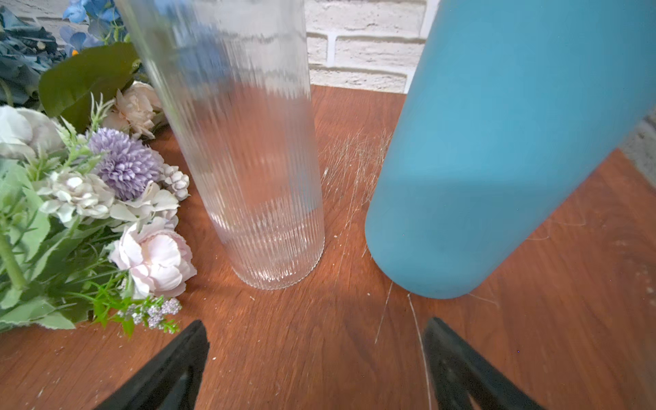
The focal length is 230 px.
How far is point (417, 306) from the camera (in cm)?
17.7
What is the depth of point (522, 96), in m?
0.077
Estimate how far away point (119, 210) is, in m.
0.167
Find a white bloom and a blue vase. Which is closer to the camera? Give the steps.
White bloom: at (151, 251), depth ≈ 15.3 cm
Blue vase: at (534, 87), depth ≈ 7.5 cm
Compare the depths: 7.5 < 15.3
Closer to the camera: blue vase
